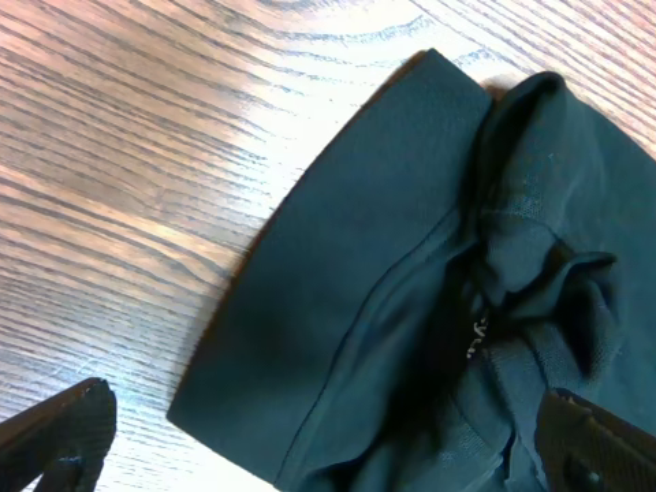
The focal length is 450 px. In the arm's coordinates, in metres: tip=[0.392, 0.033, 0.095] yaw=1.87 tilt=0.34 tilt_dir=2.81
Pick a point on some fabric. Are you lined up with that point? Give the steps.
Fabric: at (488, 265)
Going straight down, the gripper lands at: (278, 283)
Gap right in the image ≈ 0.079 m
Gap up in the image ≈ 0.013 m
Image right, in the arm's axes = (cos(yaw), sin(yaw)) = (cos(1.87), sin(1.87)) = (-0.295, 0.956)
Image up, in the arm's axes = (-sin(yaw), cos(yaw)) = (-0.956, -0.295)
Move = gap right · image right + gap up · image up = 0.079 · (-0.295, 0.956) + 0.013 · (-0.956, -0.295) = (-0.036, 0.072) m
Target = tip + move = (0.392, 0.033) + (-0.036, 0.072) = (0.356, 0.105) m
Length of the move = √((-0.036)² + 0.072²) = 0.080 m
Lined up (within 0.02 m)? 0.080 ≥ 0.02, so no
